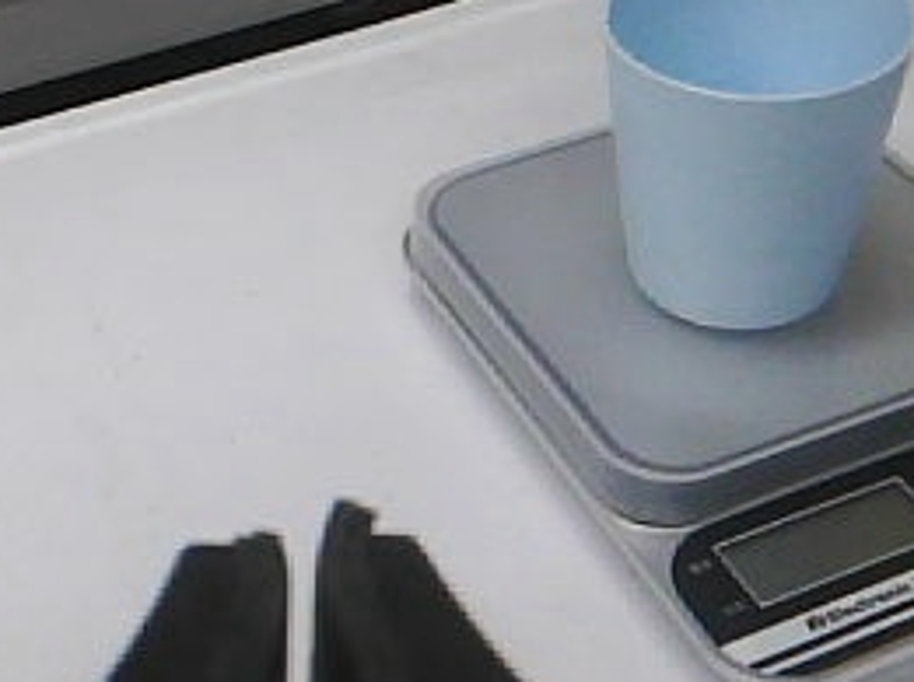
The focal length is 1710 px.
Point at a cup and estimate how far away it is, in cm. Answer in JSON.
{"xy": [758, 61], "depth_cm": 46.3}
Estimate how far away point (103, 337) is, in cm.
53.7
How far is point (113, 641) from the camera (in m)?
0.440
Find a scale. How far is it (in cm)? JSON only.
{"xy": [873, 498], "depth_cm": 43.0}
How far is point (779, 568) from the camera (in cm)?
41.6
